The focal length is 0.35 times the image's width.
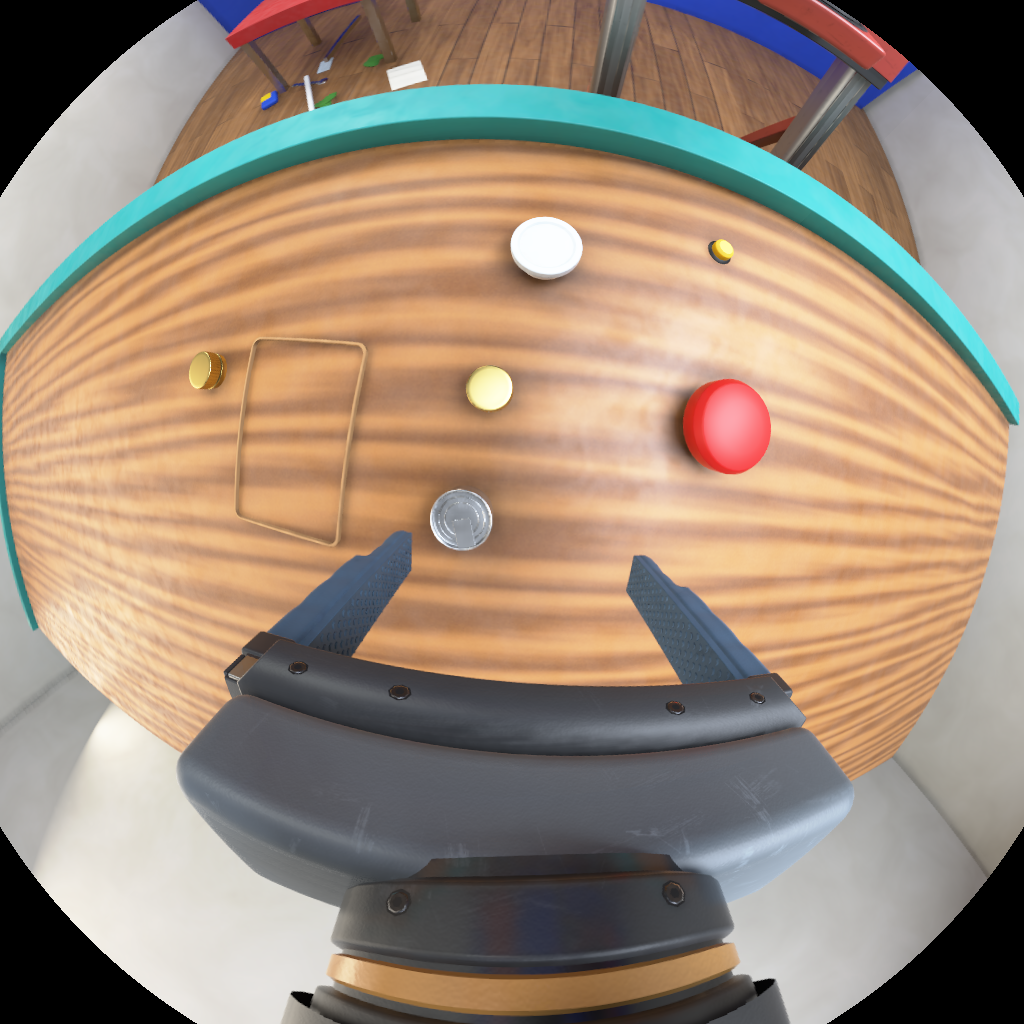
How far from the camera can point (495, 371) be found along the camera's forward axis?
0.244 meters

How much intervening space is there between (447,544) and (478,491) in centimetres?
4.7

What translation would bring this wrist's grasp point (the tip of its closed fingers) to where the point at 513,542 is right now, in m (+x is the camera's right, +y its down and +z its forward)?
(-0.005, -0.005, 0.093)

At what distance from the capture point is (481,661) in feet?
1.073

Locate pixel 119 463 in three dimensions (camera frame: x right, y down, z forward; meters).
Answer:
(-0.542, -0.067, 0.284)

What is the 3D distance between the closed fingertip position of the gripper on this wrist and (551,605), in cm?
12.2

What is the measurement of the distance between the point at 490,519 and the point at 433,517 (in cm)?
4.4

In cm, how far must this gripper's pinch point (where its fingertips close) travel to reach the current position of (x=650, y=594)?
7.4

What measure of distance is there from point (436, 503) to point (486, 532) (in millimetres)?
44

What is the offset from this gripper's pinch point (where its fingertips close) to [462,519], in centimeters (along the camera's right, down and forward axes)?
(-4.3, -2.4, 6.5)

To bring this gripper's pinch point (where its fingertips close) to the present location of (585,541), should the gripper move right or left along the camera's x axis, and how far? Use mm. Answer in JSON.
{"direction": "right", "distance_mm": 55}

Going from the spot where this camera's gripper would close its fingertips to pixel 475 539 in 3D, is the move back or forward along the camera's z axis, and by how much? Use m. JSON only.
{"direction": "forward", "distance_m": 0.070}

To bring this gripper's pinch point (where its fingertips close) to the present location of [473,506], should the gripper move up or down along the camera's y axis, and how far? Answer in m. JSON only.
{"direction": "up", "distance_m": 0.034}

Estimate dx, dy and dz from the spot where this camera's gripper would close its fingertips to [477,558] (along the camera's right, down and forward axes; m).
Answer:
(-0.035, 0.009, 0.096)

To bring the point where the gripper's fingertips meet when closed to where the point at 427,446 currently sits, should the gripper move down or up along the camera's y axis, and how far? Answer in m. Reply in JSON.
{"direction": "up", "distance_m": 0.082}

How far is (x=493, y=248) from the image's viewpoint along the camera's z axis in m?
0.242

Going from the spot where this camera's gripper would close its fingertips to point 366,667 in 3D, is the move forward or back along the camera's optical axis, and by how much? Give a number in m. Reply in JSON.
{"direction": "back", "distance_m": 0.136}

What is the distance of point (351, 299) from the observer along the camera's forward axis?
252 millimetres

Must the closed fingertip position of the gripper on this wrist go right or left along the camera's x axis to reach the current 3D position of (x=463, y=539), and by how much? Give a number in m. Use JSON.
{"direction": "left", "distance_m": 0.043}

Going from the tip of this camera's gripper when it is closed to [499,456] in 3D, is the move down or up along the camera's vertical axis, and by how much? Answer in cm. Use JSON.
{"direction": "up", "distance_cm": 7.3}
